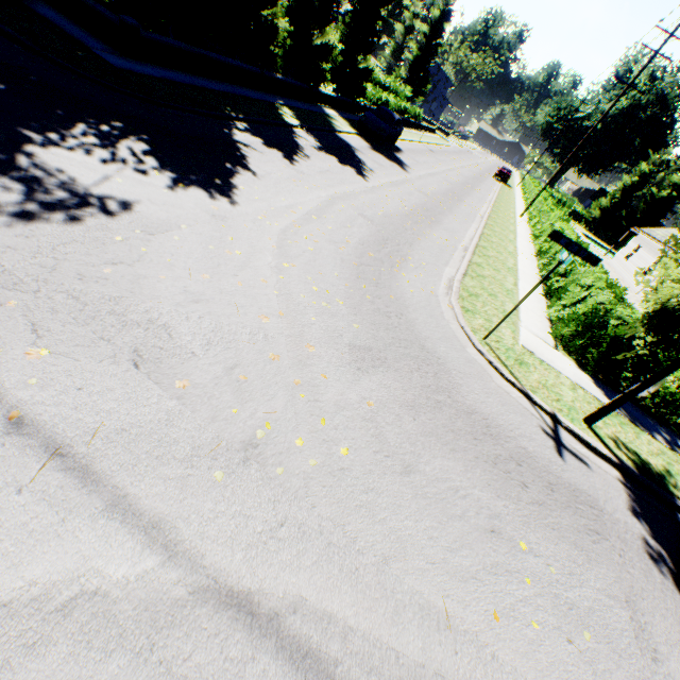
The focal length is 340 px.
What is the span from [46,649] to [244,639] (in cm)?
117

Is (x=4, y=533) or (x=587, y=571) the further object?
(x=587, y=571)

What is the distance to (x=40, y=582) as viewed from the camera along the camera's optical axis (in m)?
2.17

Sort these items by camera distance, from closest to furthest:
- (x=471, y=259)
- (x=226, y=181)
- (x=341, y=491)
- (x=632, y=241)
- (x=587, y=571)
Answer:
(x=341, y=491)
(x=587, y=571)
(x=226, y=181)
(x=471, y=259)
(x=632, y=241)

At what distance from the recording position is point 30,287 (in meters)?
3.62

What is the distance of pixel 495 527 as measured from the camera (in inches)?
161

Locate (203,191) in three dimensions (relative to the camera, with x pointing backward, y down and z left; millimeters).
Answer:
(-6758, -2946, 2714)

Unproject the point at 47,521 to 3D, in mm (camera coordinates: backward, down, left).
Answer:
(-2385, 1271, 2053)

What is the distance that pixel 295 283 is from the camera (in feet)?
19.4

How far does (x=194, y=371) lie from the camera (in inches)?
149

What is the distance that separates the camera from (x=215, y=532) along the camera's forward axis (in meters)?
2.78

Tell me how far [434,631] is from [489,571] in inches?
40.4

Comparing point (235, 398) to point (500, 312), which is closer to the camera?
point (235, 398)

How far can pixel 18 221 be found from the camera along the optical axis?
4168 mm

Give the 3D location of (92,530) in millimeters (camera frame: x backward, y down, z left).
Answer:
(-2457, 1378, 1785)

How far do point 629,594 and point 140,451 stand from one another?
6031 mm

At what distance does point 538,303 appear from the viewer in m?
11.5

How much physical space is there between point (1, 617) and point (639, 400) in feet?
38.8

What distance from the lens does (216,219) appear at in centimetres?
624

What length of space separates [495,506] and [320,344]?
3.14 m

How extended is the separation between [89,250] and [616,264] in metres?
39.0

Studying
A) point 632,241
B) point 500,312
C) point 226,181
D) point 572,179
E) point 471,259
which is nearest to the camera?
point 226,181

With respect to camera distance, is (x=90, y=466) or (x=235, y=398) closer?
(x=90, y=466)
